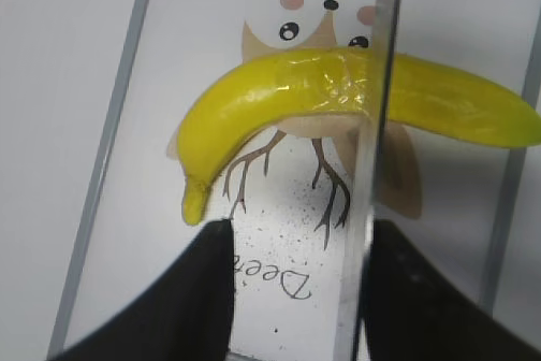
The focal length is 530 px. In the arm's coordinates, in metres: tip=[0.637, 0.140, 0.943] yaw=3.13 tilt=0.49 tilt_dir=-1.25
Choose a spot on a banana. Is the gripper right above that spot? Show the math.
Banana: at (435, 98)
Where the gripper would land: (344, 212)
Gap right in the image: about 0.043 m
Gap up in the image: about 0.055 m
Image right, in the arm's axes = (cos(yaw), sin(yaw)) = (cos(3.13), sin(3.13)) = (-1.000, 0.012)
Image up, in the arm's axes = (-sin(yaw), cos(yaw)) = (-0.012, -1.000)
Move = gap right * image right + gap up * image up = 0.043 * (-1.000, 0.012) + 0.055 * (-0.012, -1.000) = (-0.044, -0.054) m
Goal = tip + move = (0.637, 0.140) + (-0.044, -0.054) = (0.593, 0.086) m
Distance to move = sqrt((-0.044)^2 + (-0.054)^2) = 0.070 m
Lined up (within 0.02 m)? 0.070 >= 0.02, so no
